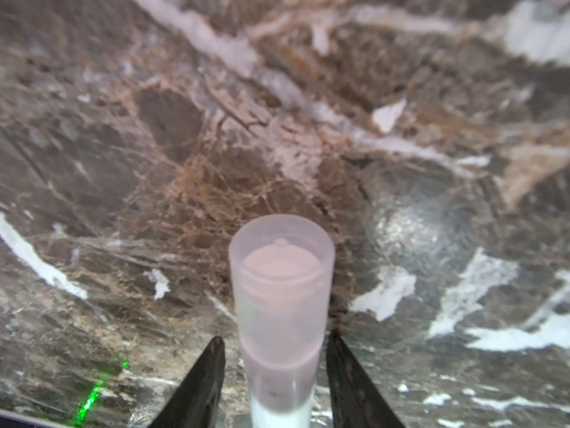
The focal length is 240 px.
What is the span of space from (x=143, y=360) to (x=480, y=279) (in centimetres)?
14.6

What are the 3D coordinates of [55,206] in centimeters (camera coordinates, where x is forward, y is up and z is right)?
(7.4, 0.2, -7.5)

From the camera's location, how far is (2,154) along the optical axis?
0.066 meters

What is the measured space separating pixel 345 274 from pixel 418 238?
23 mm

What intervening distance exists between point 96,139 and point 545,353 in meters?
0.156

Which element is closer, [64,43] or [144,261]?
[64,43]

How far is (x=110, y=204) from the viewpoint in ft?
0.236

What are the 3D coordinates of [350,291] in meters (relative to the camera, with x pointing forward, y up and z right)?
(0.081, -0.024, 0.021)

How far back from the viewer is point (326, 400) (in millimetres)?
119

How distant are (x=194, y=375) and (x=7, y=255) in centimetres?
8.8

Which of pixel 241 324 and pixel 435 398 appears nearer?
pixel 241 324

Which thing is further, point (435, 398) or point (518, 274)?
point (435, 398)

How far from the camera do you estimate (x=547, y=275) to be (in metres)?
0.071

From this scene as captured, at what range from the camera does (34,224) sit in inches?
3.10

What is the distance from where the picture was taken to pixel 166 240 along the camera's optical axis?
77 mm

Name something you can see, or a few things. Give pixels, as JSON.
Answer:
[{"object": "white glue-stick tube", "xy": [280, 296]}]

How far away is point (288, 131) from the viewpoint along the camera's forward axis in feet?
0.187

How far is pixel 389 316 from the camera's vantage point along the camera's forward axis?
0.278ft
